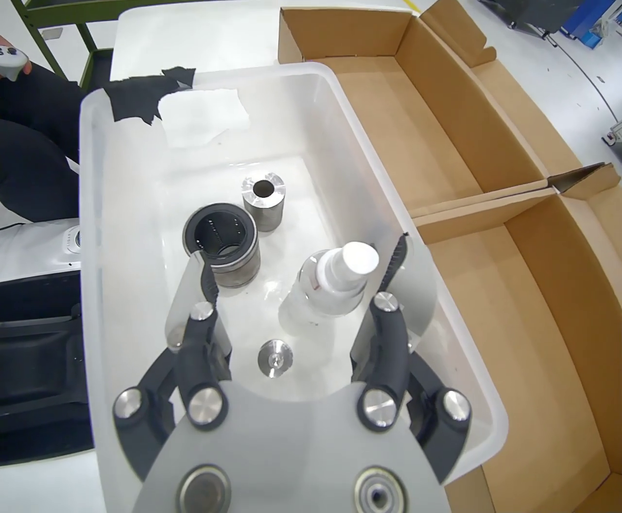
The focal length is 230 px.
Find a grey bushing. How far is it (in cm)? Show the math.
Pixel: (263, 201)
Edges: (243, 202), (284, 202)
Apparent size = 284 - 243 = 41 px
Physical size ≈ 3.4 cm
Depth = focal length × physical size / apparent size = 230 × 3.4 / 41 = 19.1 cm
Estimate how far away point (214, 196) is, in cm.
24.8
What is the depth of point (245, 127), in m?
0.225
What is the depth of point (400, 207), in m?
0.154
